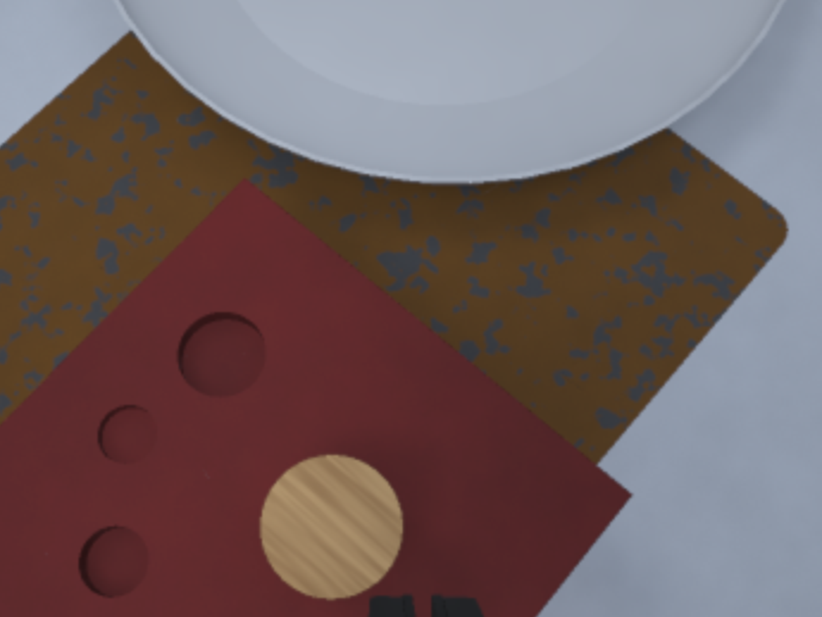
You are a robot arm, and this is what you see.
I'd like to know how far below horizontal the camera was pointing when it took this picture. 70°
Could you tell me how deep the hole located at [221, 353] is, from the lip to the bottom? 0.3 inches
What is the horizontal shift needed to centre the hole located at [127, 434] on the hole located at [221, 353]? 1.3 inches
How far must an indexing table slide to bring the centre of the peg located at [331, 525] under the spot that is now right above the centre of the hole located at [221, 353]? 2.3 inches
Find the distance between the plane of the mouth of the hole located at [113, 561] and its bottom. 0.3 inches
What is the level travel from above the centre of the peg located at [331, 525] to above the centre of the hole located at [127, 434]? 2.4 inches
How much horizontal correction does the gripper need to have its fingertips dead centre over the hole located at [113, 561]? 2.9 inches
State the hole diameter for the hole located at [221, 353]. 1.0 inches
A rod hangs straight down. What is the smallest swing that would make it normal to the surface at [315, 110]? 21°
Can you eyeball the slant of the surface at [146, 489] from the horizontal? 0°
